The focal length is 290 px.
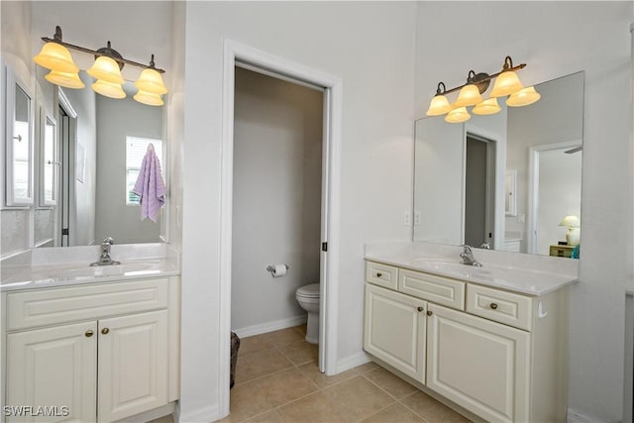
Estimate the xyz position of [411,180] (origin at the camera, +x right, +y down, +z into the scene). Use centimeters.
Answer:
(83, -27, 257)

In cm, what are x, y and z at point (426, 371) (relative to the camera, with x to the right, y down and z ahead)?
(69, 101, 184)

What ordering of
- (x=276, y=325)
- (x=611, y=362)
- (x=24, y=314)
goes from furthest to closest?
(x=276, y=325), (x=611, y=362), (x=24, y=314)

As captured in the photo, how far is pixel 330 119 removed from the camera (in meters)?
2.12

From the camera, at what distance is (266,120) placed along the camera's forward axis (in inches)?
115

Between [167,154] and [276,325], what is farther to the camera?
[276,325]

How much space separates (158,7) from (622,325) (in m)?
3.32

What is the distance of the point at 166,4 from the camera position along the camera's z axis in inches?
77.8

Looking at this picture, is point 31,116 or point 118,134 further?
point 118,134

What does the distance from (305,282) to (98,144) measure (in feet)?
7.25

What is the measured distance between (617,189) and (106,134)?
3.02 m

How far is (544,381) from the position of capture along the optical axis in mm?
1481

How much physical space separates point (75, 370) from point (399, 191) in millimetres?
2348

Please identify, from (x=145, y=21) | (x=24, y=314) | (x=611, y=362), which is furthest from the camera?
(x=145, y=21)

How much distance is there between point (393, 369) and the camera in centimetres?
215

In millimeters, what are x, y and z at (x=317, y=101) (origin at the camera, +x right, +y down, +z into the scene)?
(6, -1223, 3246)

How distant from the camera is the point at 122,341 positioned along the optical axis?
4.85 ft

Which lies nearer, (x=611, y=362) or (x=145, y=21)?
(x=611, y=362)

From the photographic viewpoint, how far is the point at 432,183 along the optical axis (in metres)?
2.44

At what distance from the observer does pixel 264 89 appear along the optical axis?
114 inches

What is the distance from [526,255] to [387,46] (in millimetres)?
1893

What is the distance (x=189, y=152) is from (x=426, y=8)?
233cm

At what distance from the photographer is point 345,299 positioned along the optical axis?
87.2 inches
